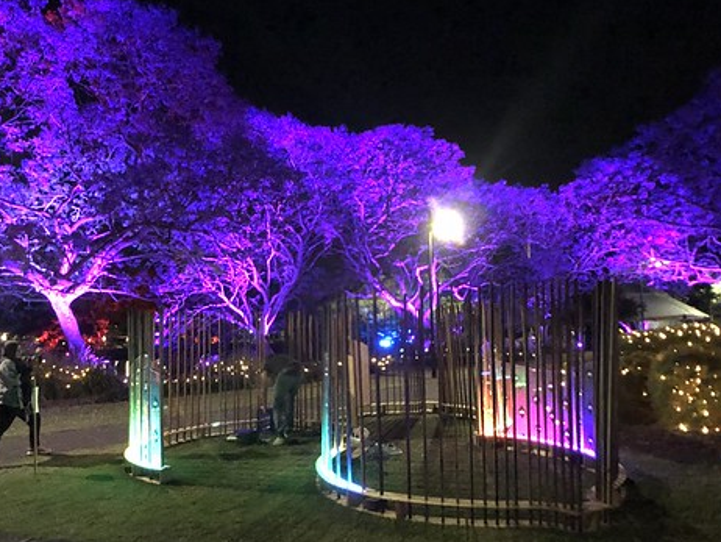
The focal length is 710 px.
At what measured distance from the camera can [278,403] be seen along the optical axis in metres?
10.8

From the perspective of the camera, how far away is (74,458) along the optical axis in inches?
370

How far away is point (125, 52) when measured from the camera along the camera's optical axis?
1976 cm

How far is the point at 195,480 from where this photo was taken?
311 inches

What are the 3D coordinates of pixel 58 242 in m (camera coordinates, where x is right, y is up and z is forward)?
(-8.91, 0.81, 20.59)

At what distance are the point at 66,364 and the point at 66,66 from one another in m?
7.97

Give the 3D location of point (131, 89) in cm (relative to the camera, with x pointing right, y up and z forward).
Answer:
(-647, 506, 2015)

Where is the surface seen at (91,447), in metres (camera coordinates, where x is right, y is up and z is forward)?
(-4.12, -2.70, 10.47)

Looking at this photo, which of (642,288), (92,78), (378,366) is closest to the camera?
(378,366)

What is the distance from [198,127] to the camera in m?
21.2

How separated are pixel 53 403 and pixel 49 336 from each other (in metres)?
12.5

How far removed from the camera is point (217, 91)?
21.5 meters

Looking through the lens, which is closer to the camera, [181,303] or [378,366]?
[378,366]

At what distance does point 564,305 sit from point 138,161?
54.6 ft

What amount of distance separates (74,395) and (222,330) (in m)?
8.68

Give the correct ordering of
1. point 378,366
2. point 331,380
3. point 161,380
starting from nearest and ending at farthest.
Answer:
point 378,366 → point 331,380 → point 161,380

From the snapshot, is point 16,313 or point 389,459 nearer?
point 389,459

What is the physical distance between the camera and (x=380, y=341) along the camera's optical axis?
752 cm

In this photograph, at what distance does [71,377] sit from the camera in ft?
59.1

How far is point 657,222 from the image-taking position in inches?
990

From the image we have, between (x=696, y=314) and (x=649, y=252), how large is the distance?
5889mm

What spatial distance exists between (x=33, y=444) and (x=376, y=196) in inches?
810

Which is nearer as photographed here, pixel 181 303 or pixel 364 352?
pixel 364 352
